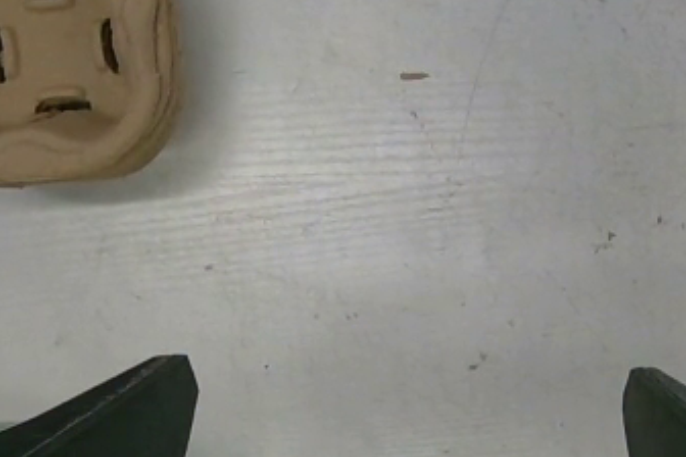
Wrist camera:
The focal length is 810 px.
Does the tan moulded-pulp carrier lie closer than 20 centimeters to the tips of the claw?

Nope

